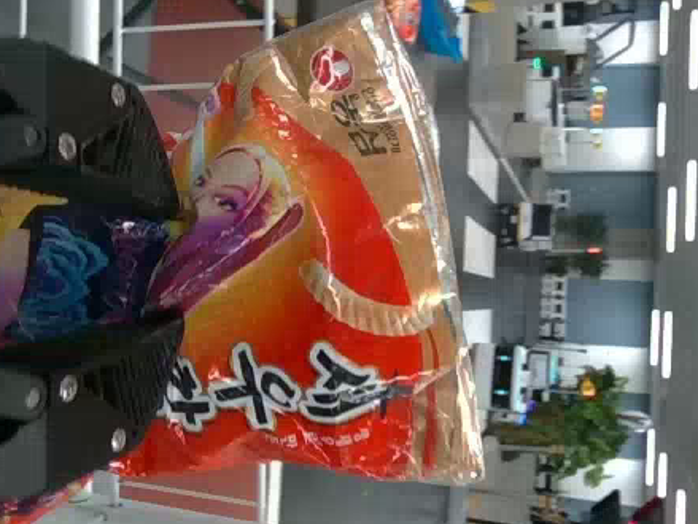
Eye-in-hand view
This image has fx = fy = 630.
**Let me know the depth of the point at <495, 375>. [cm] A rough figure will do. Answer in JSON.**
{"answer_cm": 484}

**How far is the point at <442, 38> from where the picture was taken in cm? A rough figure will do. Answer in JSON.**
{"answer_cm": 148}

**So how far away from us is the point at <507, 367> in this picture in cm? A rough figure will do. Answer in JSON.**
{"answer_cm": 479}

